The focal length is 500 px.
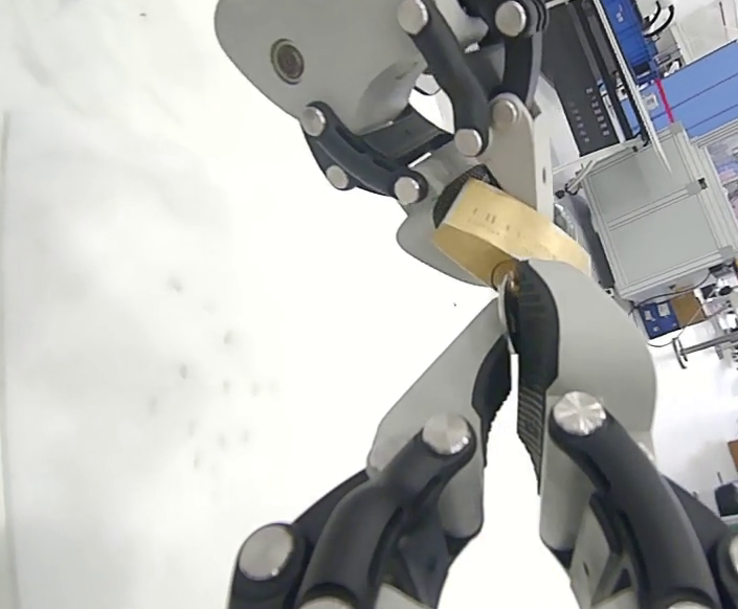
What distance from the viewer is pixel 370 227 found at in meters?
0.44

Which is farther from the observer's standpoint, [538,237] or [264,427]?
[264,427]

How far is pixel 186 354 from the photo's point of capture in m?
0.30

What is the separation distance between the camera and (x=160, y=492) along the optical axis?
267 millimetres

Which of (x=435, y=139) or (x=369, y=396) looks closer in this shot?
(x=435, y=139)

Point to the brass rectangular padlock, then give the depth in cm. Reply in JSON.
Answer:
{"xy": [499, 235], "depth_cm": 13.4}

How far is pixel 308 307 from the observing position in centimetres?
36.6

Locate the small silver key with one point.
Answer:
[505, 307]

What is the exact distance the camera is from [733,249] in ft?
7.95

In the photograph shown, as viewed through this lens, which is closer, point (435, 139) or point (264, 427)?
point (435, 139)

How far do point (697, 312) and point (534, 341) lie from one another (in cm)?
369.7

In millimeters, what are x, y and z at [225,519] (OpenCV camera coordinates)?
(-73, 112, 281)

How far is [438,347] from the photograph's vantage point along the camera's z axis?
44.8cm

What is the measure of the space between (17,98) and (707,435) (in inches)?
183.50

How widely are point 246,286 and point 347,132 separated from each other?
0.675 ft

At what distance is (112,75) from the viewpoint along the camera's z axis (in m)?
0.33

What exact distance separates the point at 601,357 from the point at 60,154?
306 millimetres

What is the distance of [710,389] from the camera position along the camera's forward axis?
417.9 centimetres

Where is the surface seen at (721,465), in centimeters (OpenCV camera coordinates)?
(298.1, 138.7, 367.3)
